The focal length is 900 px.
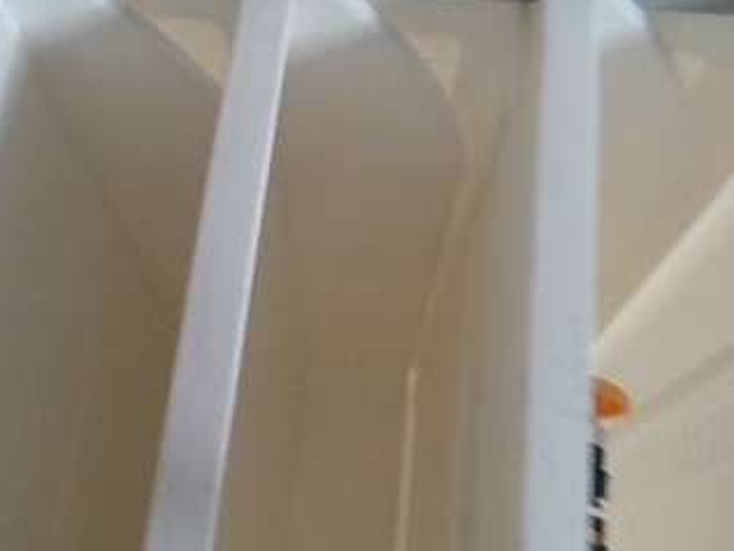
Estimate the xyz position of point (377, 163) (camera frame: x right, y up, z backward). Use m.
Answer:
(0.003, 0.035, -0.286)

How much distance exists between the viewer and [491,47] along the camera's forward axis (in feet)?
0.764

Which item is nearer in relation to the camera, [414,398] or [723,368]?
[723,368]

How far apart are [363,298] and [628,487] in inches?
5.74

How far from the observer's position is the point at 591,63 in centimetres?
19.9

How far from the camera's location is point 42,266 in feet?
0.797

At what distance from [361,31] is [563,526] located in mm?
127

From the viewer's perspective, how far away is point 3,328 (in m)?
0.217

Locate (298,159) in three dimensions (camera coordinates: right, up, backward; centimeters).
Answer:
(-2.2, 3.6, -28.4)

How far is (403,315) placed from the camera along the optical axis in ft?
1.444

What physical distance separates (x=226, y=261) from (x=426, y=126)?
10.3 centimetres

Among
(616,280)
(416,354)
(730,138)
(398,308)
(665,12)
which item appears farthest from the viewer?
(416,354)

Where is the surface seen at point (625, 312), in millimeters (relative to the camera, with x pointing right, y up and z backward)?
(100, -15, -358)

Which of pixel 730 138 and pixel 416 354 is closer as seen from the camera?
pixel 730 138

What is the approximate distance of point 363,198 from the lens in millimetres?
313

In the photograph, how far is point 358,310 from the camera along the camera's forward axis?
17.23 inches

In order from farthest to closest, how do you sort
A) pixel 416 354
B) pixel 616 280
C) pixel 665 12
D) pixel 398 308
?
pixel 416 354 → pixel 398 308 → pixel 616 280 → pixel 665 12

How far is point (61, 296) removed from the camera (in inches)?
10.25

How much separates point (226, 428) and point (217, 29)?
0.113 m

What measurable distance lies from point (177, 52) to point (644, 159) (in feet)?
0.441

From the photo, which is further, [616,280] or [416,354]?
[416,354]

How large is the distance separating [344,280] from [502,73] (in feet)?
0.578

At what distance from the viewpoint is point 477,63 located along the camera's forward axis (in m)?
0.239
